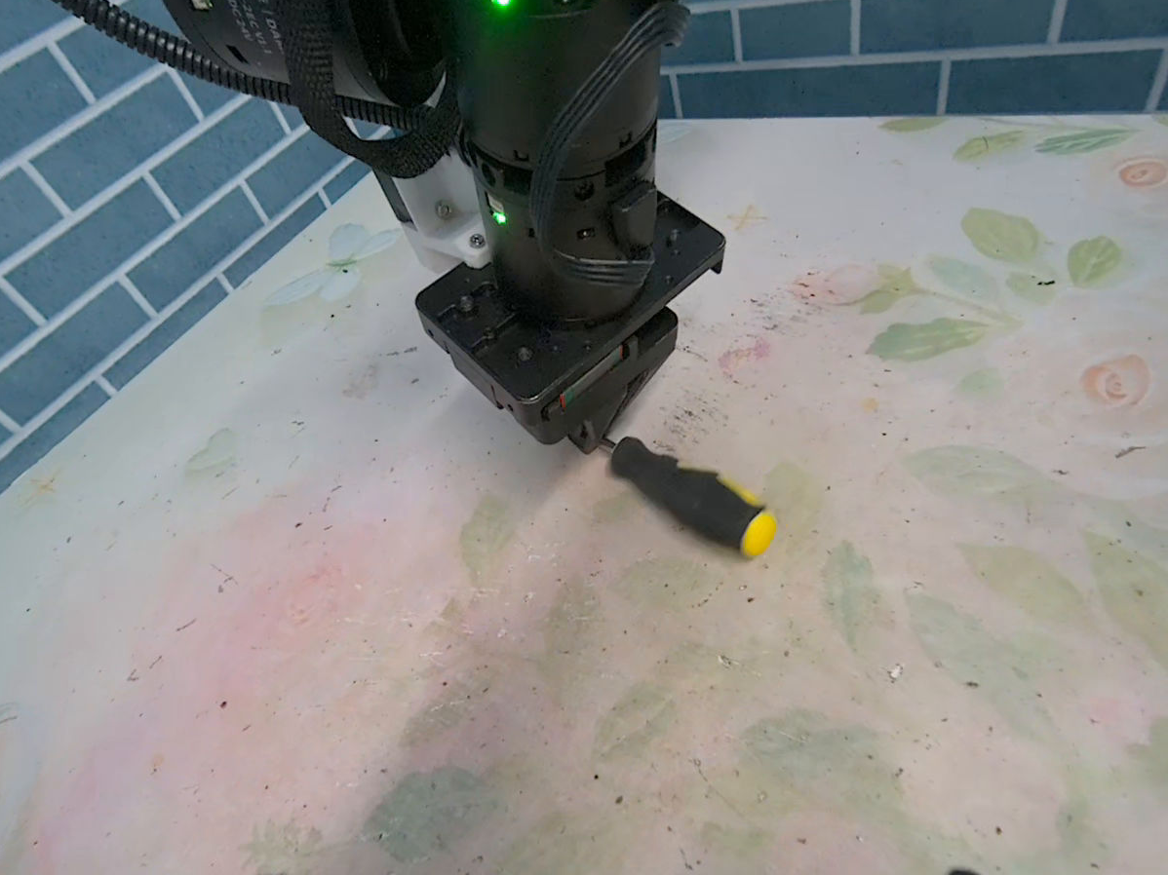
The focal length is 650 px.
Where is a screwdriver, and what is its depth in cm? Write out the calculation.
Position in the image: (698, 496)
Edges: (611, 452), (773, 539)
Apparent size = √((773 - 611)² + (539 - 452)²) = 184 px
Physical size ≈ 8.1 cm
Depth = focal length × physical size / apparent size = 650 × 8.1 / 184 = 28.6 cm
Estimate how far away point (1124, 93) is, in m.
0.414
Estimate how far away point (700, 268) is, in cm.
24.0
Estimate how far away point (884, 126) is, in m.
0.430
